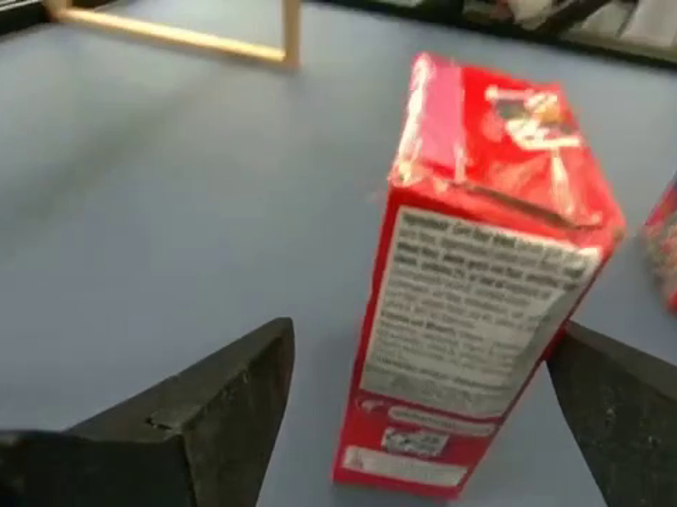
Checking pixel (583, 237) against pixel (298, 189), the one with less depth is pixel (583, 237).
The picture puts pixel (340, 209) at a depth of 273 mm.
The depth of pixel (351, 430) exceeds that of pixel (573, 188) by 48 mm.
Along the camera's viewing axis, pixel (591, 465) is 84 mm out.
